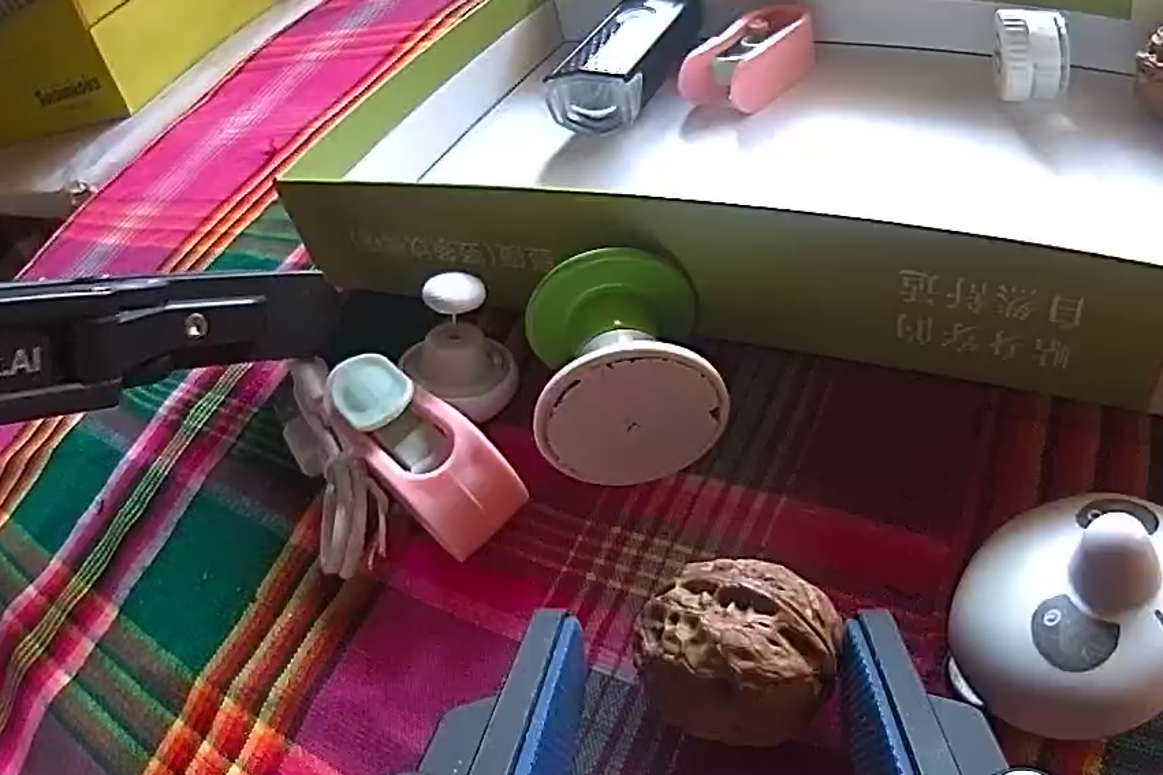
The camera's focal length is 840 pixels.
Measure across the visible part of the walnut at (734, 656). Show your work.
Physical size ≈ 2.7 cm
Edge pixels: (726, 744), (745, 558)
Size in the image = sqrt((745 - 726)^2 + (744 - 558)^2) = 187 px
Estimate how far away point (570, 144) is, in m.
0.24
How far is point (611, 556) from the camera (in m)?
0.15
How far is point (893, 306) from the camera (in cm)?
14.8
